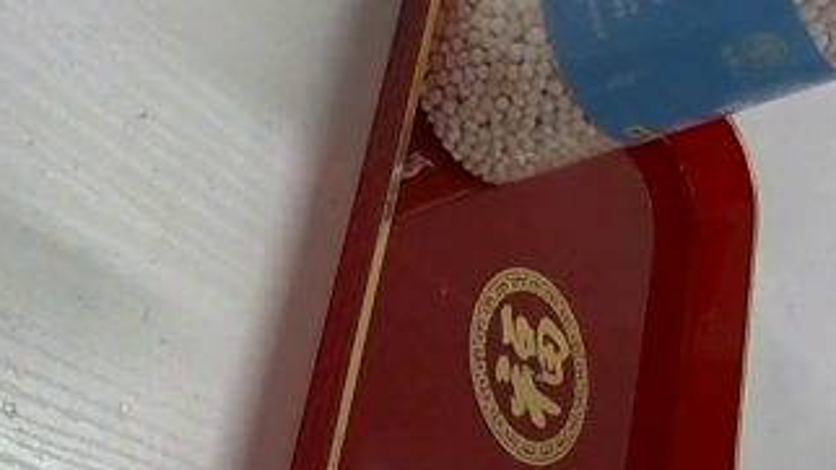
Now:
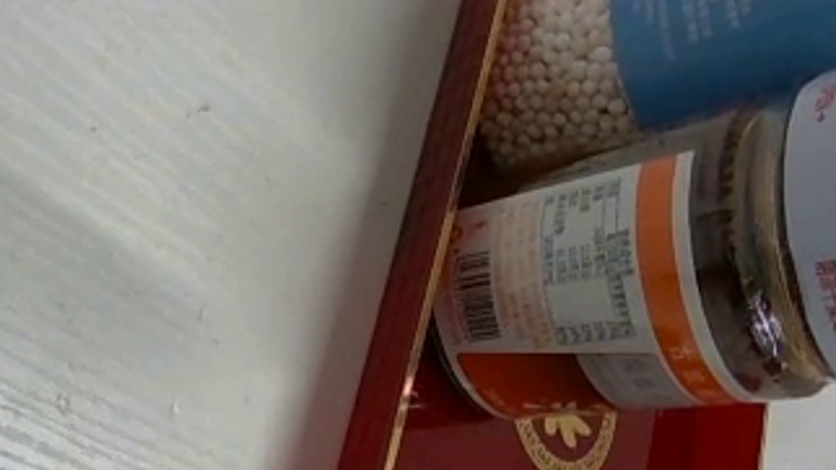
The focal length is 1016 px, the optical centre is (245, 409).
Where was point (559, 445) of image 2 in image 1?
[527, 425]
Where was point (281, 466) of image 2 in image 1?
[236, 458]
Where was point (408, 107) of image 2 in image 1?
[354, 101]
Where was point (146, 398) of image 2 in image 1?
[94, 399]
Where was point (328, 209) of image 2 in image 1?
[274, 205]
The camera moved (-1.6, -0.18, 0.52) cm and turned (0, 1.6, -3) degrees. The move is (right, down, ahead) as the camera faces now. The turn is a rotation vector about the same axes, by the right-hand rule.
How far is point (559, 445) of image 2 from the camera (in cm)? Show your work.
Match in image 1: (527, 425)
Lens distortion: small
Without the rotation = (527, 425) rotated by (0, -1.6, 3) degrees = (495, 439)
Shift in x = 495 − 559 = -64 px
Pixels from centre = 495 − 245 = 250 px
Depth = (focal length × move right − pixels from centre × move ahead) ÷ shift = (1016 × (-1.6) − 250 × 0.52) ÷ (-64) = (-1625.6 − 130) ÷ (-64) = -1755.6 ÷ (-64) = 27.4 cm
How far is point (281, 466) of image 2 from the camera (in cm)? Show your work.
Match in image 1: (236, 458)
Lens distortion: small
Without the rotation = (236, 458) rotated by (0, -1.6, 3) degrees = (205, 457)
Shift in x = 205 − 281 = -76 px
Pixels from centre = 205 − 245 = -40 px
Depth = (focal length × move right − pixels from centre × move ahead) ÷ shift = (1016 × (-1.6) − (-40) × 0.52) ÷ (-76) = (-1625.6 − (-20.8)) ÷ (-76) = -1604.8 ÷ (-76) = 21.1 cm
